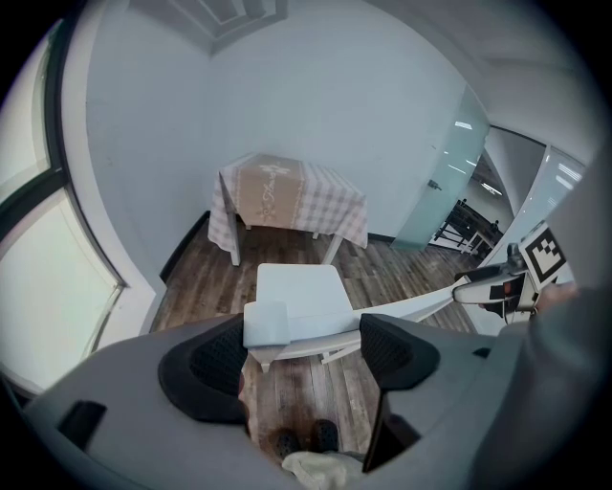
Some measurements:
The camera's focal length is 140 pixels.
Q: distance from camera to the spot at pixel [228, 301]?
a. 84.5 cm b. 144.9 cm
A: a.
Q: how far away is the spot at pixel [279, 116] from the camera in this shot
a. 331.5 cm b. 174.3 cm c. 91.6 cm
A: c.
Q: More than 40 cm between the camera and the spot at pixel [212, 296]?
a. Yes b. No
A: a.
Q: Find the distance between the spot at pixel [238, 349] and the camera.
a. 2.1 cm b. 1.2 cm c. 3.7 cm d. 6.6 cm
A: d.
